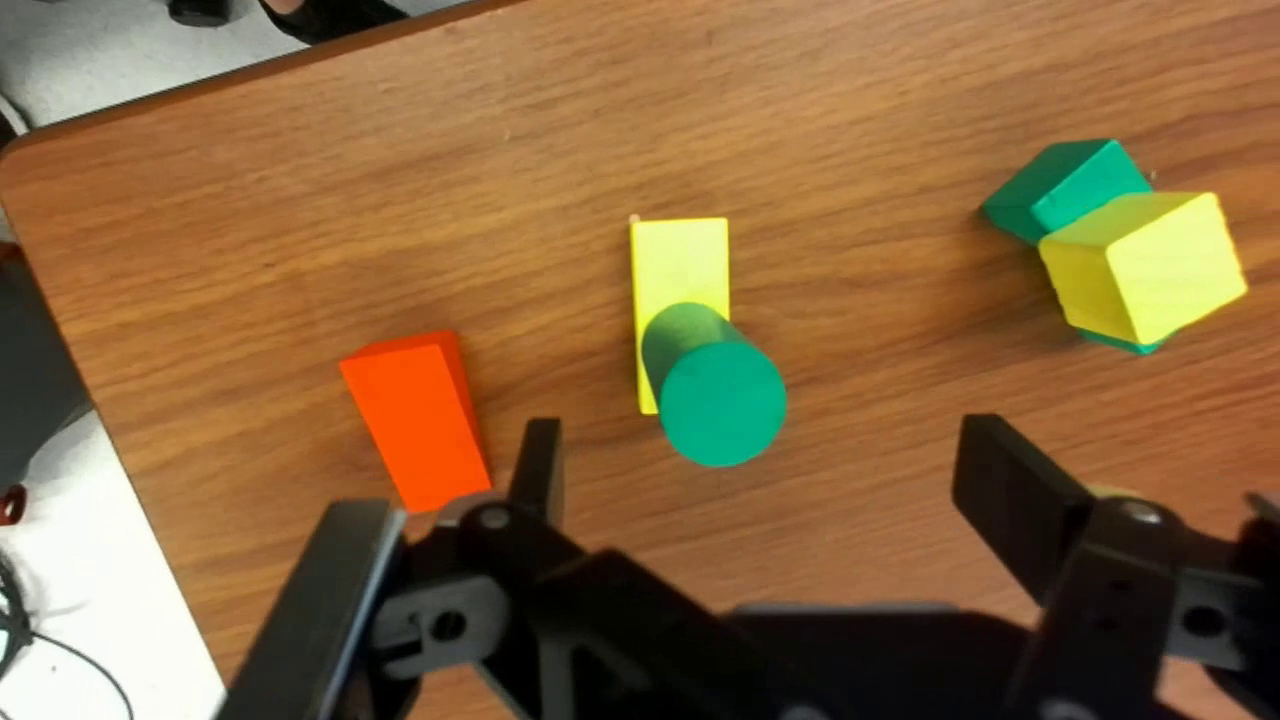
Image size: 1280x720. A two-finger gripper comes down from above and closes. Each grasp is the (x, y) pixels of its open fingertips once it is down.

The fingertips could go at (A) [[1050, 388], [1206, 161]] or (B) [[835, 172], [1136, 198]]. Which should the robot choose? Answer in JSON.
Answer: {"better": "A", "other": "finger_hits_object"}

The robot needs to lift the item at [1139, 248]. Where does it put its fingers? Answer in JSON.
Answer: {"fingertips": [[1013, 280], [1186, 186]]}

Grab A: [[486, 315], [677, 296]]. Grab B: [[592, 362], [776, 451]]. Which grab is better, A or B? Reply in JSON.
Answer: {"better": "B", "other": "finger_hits_object"}

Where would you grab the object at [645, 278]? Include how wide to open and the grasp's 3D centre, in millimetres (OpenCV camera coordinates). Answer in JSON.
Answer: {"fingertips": [[610, 338], [799, 320]], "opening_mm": 52, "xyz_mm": [18, -9, 201]}

